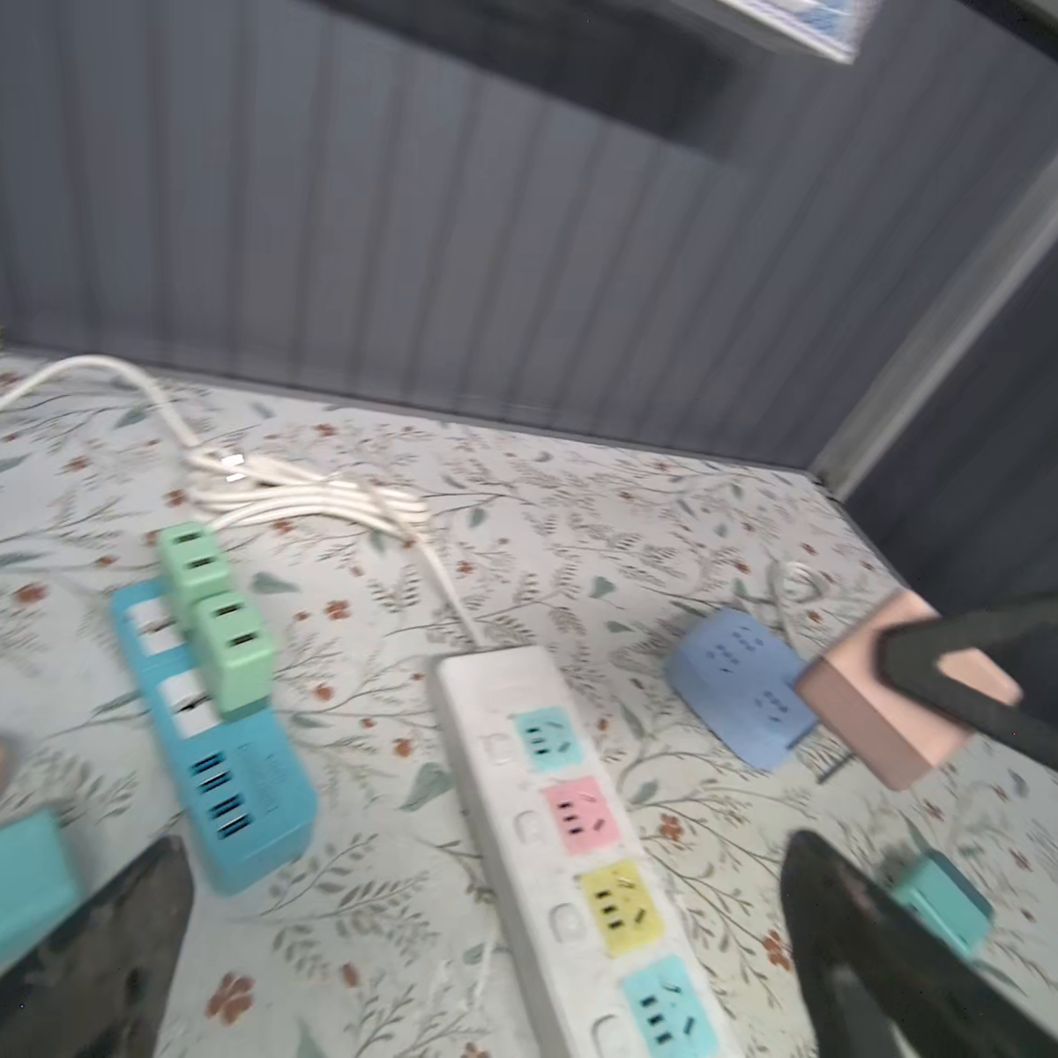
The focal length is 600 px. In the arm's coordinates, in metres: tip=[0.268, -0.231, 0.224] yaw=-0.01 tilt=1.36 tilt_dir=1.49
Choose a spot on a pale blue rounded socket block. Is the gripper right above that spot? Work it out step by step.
Pale blue rounded socket block: pixel (736, 686)
Spot straight below the gripper: below the picture
Error right in the picture ≈ 0.242 m
Error up in the picture ≈ 0.212 m
Picture right, in the arm's axes = (cos(yaw), sin(yaw)) = (cos(-0.01), sin(-0.01)) = (1.000, -0.010)
Picture up, in the arm's axes = (-sin(yaw), cos(yaw)) = (0.010, 1.000)
Move = error right · picture right + error up · picture up = 0.242 · (1.000, -0.010) + 0.212 · (0.010, 1.000) = (0.244, 0.210) m
New position = tip + move = (0.268, -0.231) + (0.244, 0.210) = (0.512, -0.021) m
Length of the move = √(0.244² + 0.210²) = 0.322 m
Lined up (within 0.02 m)? 0.322 ≥ 0.02, so no
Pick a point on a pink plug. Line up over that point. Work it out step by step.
Pink plug: pixel (892, 724)
Spot straight below the gripper: below the picture
Error right in the picture ≈ 0.134 m
Error up in the picture ≈ 0.060 m
Picture right, in the arm's axes = (cos(yaw), sin(yaw)) = (cos(-0.01), sin(-0.01)) = (1.000, -0.010)
Picture up, in the arm's axes = (-sin(yaw), cos(yaw)) = (0.010, 1.000)
Move = error right · picture right + error up · picture up = 0.134 · (1.000, -0.010) + 0.060 · (0.010, 1.000) = (0.135, 0.059) m
New position = tip + move = (0.268, -0.231) + (0.135, 0.059) = (0.403, -0.172) m
Length of the move = √(0.135² + 0.059²) = 0.147 m
Lined up before moving (within 0.02 m)? 0.147 ≥ 0.02, so no
